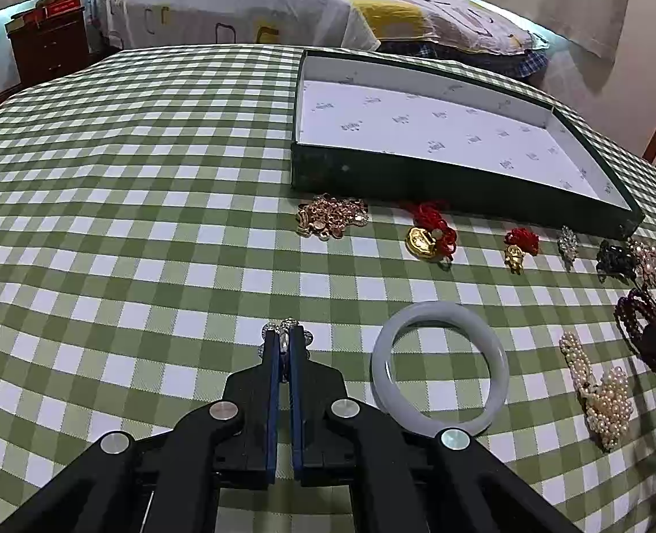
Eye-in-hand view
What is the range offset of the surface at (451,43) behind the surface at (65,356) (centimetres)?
61.6

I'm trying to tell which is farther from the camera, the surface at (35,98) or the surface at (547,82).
surface at (547,82)

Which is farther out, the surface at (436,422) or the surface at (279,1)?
surface at (279,1)

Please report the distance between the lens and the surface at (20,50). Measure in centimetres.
104.5

